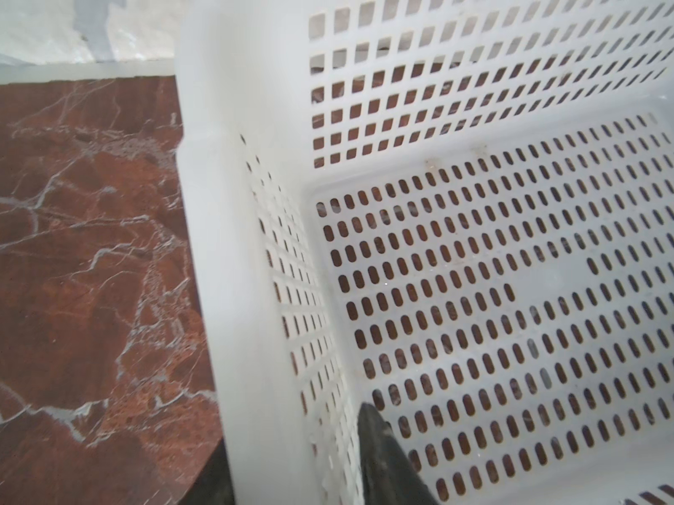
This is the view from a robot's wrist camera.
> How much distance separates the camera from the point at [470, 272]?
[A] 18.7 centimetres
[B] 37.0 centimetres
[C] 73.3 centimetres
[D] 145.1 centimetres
A
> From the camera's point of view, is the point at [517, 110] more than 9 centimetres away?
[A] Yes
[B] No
A
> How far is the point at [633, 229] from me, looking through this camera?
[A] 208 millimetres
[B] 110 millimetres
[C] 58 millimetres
A
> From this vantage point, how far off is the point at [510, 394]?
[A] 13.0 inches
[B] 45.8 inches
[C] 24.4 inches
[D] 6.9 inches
D
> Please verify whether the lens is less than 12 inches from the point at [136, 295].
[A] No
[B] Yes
B
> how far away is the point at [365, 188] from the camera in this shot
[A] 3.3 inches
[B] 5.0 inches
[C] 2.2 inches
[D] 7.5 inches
D
